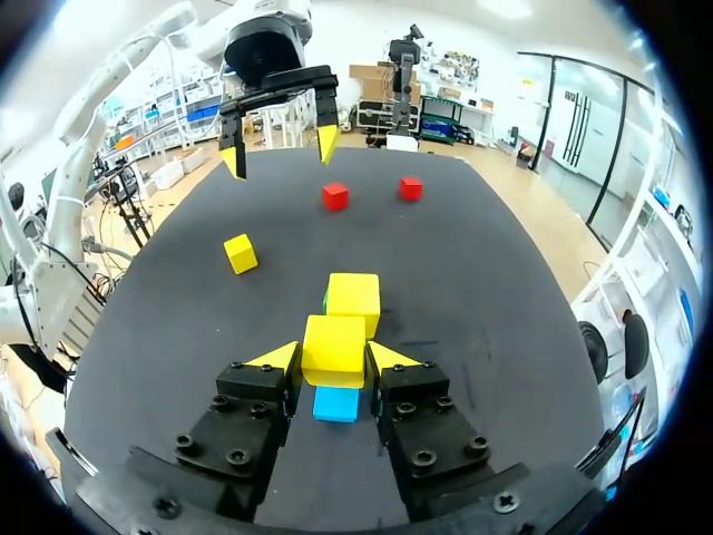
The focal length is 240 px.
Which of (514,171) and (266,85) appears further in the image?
(514,171)

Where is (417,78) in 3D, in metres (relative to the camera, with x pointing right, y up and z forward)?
(1.278, 3.056, 2.948)

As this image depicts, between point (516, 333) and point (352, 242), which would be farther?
point (352, 242)

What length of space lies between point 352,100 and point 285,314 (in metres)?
4.164

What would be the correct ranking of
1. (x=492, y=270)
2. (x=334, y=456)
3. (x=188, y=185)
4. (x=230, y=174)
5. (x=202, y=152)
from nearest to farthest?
(x=334, y=456), (x=492, y=270), (x=230, y=174), (x=188, y=185), (x=202, y=152)

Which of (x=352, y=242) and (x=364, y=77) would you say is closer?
(x=352, y=242)

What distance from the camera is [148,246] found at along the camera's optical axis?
302 millimetres

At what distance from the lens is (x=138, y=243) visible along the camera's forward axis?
3.663 ft

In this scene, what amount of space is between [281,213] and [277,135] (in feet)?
10.734

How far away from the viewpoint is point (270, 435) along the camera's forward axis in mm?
50

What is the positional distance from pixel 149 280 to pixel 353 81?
4171mm

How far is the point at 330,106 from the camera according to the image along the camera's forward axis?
0.199 m

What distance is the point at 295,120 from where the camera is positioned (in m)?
2.667

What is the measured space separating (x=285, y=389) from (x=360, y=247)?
0.781ft

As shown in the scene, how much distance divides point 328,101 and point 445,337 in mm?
261

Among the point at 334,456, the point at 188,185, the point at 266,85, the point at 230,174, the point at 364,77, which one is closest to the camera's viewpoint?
the point at 334,456

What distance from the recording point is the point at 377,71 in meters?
2.811

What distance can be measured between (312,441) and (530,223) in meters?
2.478

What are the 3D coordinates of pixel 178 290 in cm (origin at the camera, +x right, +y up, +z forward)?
(-20.2, -3.8, 24.1)

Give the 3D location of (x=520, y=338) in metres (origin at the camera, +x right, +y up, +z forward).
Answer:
(0.199, -0.087, 0.195)

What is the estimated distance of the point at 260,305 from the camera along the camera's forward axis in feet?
0.764

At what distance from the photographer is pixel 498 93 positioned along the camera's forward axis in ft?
9.243

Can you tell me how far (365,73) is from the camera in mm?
2855
